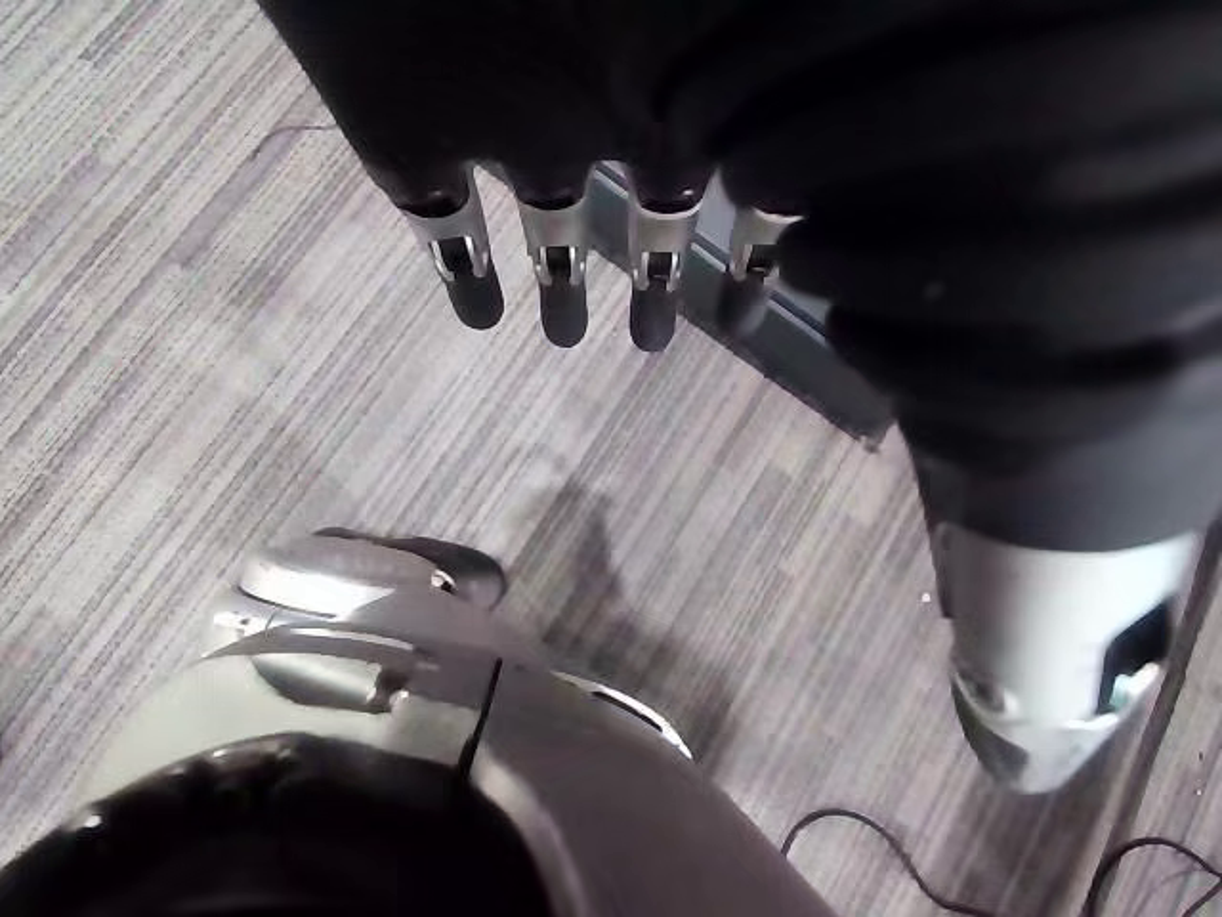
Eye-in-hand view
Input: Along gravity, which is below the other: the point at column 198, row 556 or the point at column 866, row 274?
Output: point at column 198, row 556
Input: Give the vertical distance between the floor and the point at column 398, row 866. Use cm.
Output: 46.9
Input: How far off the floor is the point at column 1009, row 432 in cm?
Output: 53.9
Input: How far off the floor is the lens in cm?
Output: 59.5
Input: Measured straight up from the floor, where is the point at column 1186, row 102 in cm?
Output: 56.1
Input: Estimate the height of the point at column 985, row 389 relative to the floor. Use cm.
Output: 54.1
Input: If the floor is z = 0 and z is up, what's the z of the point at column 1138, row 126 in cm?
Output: 55.9
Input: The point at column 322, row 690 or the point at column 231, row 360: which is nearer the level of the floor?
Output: point at column 231, row 360
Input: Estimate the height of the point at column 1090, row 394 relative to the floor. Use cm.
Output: 54.7
